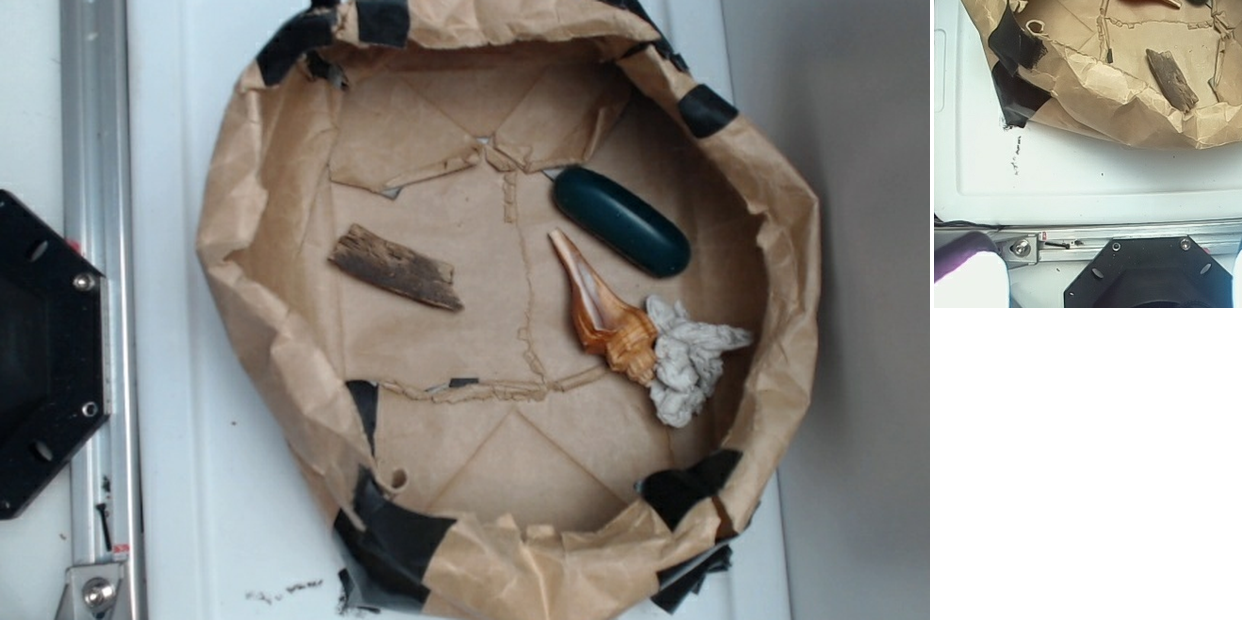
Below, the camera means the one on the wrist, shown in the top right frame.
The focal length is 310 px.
distance from camera to the spot at (x=1222, y=98): 28.0 centimeters
distance from camera to the chip at (x=1169, y=78): 27.9 centimeters
distance from camera to the spot at (x=945, y=87): 30.4 centimeters
distance from camera to the spot at (x=1127, y=7): 29.5 centimeters
distance from camera to the spot at (x=1145, y=196): 28.5 centimeters
